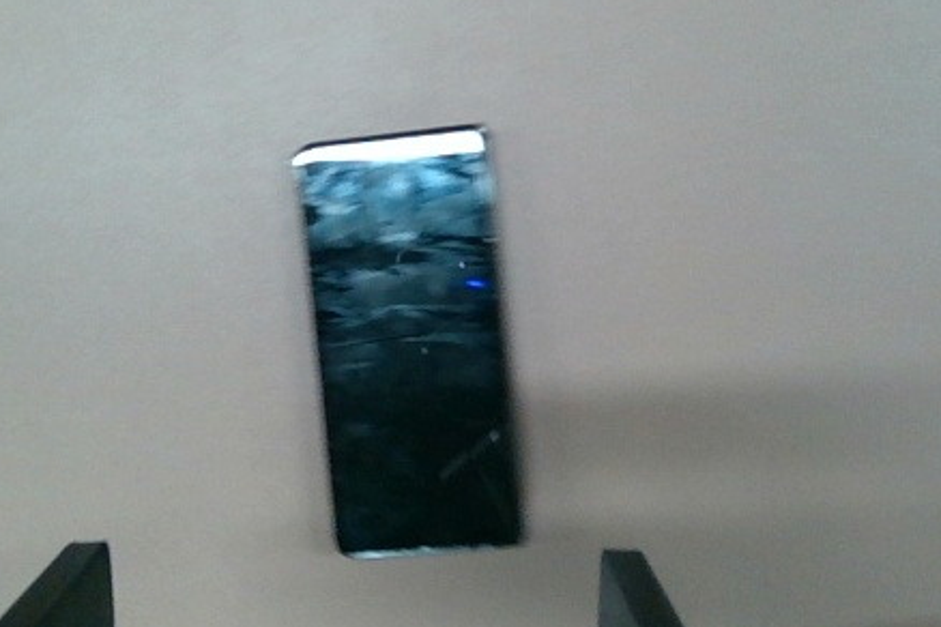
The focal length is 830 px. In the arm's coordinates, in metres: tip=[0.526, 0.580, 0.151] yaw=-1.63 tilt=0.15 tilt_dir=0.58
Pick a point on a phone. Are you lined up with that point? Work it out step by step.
Phone: at (407, 351)
Where the gripper would land: (420, 428)
Error right in the image: about -0.005 m
Error up in the image: about 0.029 m
Image right, in the arm's axes = (cos(yaw), sin(yaw)) = (cos(-1.63), sin(-1.63)) = (-0.059, -0.998)
Image up, in the arm's axes = (-sin(yaw), cos(yaw)) = (0.998, -0.059)
Move = error right * image right + error up * image up = -0.005 * (-0.059, -0.998) + 0.029 * (0.998, -0.059) = (0.029, 0.003) m
Target = tip + move = (0.526, 0.580) + (0.029, 0.003) = (0.555, 0.583) m
Length of the move = sqrt(0.029^2 + 0.003^2) = 0.029 m
Lined up (within 0.02 m)? 0.029 >= 0.02, so no
